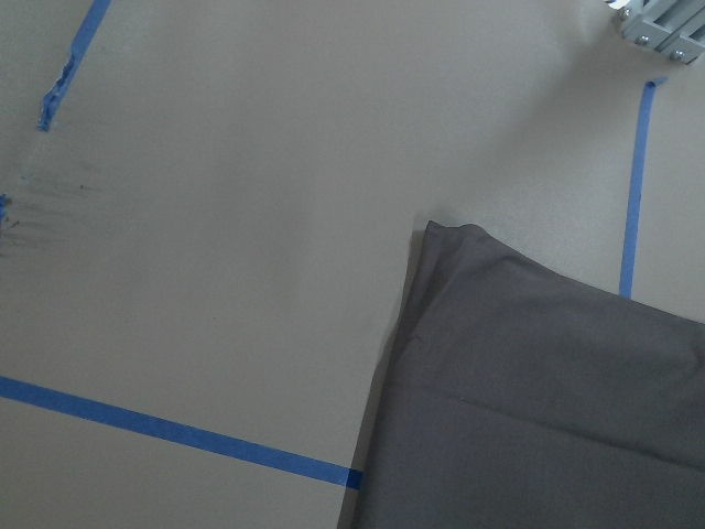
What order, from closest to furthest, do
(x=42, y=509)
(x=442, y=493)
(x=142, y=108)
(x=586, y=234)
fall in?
(x=42, y=509) < (x=442, y=493) < (x=142, y=108) < (x=586, y=234)

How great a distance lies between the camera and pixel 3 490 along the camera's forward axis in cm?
25.9

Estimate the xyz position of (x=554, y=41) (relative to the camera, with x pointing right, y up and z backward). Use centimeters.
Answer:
(15.9, 17.8, -40.3)

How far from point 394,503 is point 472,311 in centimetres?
12.6

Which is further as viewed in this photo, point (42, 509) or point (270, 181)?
point (270, 181)

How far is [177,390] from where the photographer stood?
0.287 meters

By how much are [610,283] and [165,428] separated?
0.306 metres

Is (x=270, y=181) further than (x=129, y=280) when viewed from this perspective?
Yes

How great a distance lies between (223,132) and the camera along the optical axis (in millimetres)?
330

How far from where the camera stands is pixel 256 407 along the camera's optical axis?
0.293m

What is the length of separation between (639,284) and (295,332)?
9.73 inches

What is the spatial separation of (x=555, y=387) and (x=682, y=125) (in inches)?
9.66

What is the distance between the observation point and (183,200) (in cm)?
31.4

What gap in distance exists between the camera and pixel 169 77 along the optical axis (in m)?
0.332

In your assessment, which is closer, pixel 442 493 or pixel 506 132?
pixel 442 493

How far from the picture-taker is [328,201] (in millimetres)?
334

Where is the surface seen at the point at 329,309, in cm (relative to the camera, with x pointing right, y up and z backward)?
(-1.4, -2.6, -31.6)

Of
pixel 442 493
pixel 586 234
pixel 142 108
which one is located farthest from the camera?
pixel 586 234

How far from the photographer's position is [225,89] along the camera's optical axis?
33.7 cm

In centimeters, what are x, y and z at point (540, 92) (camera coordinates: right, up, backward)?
(14.2, 13.3, -38.9)

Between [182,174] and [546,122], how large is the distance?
0.867 ft

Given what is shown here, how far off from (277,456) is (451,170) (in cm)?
21.8

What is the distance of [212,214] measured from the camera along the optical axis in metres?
0.316
